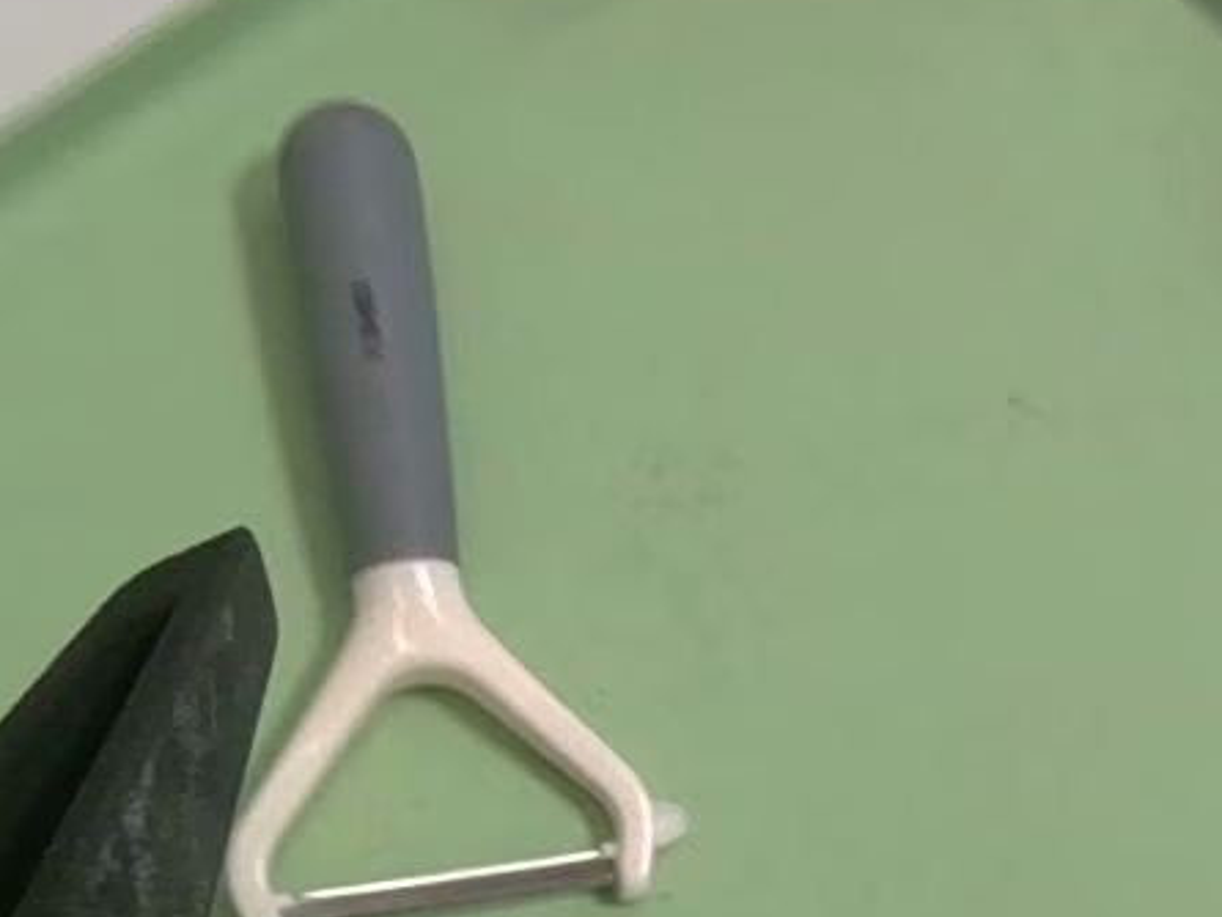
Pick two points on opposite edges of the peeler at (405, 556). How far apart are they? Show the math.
Actual size ≈ 13.7 cm
Opposite edges: (330, 104), (464, 903)
Size in the image = √((464 - 330)² + (903 - 104)²) = 810 px
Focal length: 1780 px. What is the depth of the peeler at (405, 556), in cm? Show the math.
Distance = focal length · actual size / size in the image = 1780 · 13.7 / 810 = 30.1 cm
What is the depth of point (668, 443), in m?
0.32
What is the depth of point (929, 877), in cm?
30.0
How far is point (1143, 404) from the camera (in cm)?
34.0
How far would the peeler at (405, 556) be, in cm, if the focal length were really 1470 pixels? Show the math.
Distance = focal length · actual size / size in the image = 1470 · 13.7 / 810 = 24.9 cm
